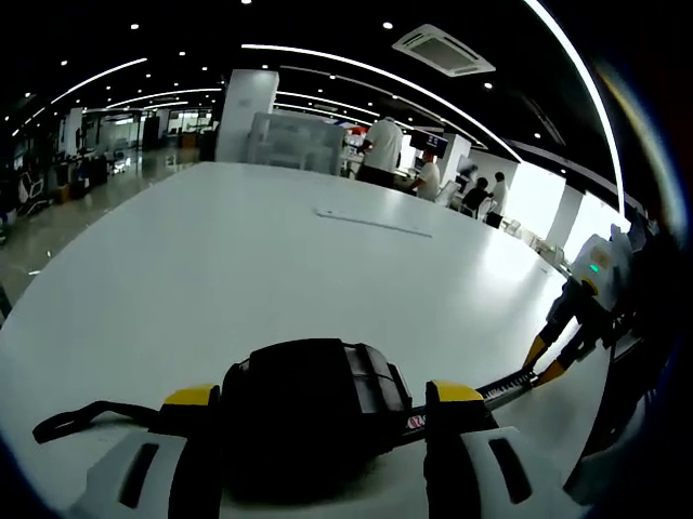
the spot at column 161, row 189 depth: 413 mm
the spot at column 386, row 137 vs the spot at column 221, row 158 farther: the spot at column 221, row 158
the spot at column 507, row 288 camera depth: 410 mm
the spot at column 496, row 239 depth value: 879 mm
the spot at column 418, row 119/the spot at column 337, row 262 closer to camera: the spot at column 337, row 262
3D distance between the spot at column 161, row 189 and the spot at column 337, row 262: 472 mm
